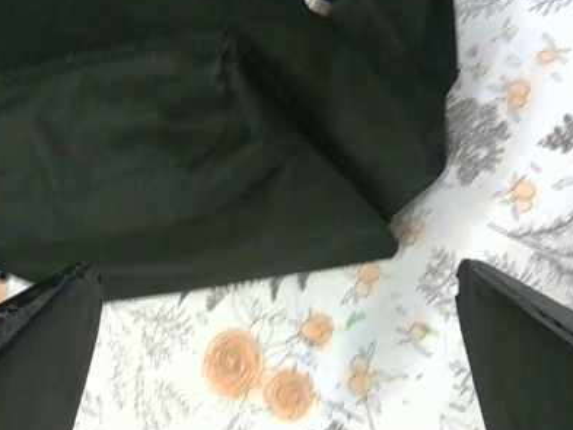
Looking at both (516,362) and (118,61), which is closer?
(516,362)

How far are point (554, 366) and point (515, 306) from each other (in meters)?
0.017

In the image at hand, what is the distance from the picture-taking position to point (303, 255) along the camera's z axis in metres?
0.324

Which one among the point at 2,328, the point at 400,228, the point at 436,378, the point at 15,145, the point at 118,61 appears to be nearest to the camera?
the point at 2,328

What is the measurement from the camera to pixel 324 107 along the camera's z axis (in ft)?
0.728

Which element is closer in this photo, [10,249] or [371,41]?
[371,41]

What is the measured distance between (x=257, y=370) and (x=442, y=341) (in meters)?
0.109

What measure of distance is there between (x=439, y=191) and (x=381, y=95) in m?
0.139

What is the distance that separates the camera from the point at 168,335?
1.320 feet

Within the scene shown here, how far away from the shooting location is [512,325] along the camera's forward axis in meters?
0.113

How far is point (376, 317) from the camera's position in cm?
35.0

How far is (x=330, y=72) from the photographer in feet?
0.674

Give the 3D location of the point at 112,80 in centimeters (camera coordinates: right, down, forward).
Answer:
(-6.3, -4.8, 22.5)

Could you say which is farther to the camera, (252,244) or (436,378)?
(436,378)

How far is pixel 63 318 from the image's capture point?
0.122 m

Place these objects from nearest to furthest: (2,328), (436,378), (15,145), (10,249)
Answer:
(2,328)
(15,145)
(10,249)
(436,378)

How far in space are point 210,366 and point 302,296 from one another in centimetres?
7.2

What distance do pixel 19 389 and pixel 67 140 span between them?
0.508 feet

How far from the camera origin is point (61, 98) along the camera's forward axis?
0.775ft

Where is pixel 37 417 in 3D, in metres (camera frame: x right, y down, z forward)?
(-0.044, 0.035, 0.110)

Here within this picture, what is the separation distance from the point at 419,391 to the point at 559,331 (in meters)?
0.246

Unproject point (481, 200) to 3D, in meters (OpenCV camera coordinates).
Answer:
(0.106, -0.008, 0.344)

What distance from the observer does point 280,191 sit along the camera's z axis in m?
0.241
